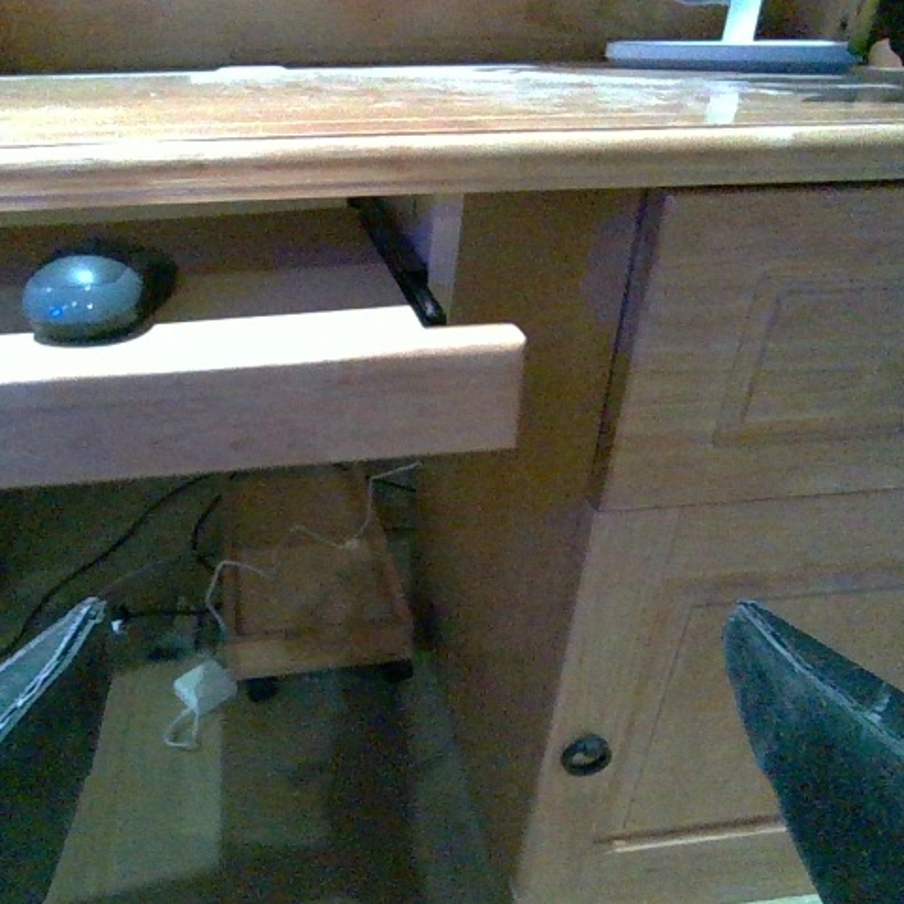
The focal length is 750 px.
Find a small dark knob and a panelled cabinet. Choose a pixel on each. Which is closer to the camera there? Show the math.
Small dark knob: at (586, 756), depth: about 60.6 cm
Panelled cabinet: at (765, 394), depth: about 43.8 cm
Depths: 43.8 < 60.6
Closer: panelled cabinet
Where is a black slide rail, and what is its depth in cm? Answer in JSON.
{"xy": [400, 255], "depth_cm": 37.6}
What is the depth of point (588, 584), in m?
0.510
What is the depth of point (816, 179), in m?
0.363
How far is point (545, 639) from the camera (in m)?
0.590
